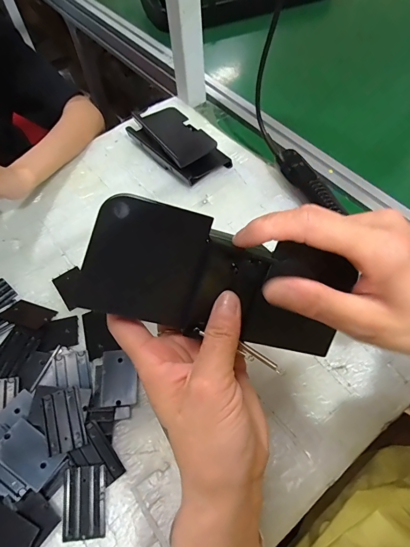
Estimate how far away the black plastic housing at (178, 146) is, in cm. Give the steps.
Edges: (133, 112), (208, 174)
Physical size: about 15.3 cm
Size in pixels = sqrt((208 - 133)^2 + (174 - 112)^2) = 97 px
Focal length: about 340 px
Depth = focal length * physical size / size in pixels = 340 * 15.3 / 97 = 53.6 cm
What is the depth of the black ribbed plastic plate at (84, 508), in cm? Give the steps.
Edges: (83, 466), (82, 540)
Physical size: about 6.5 cm
Size in pixels = sqrt((83 - 82)^2 + (540 - 466)^2) = 74 px
Depth = focal length * physical size / size in pixels = 340 * 6.5 / 74 = 29.9 cm
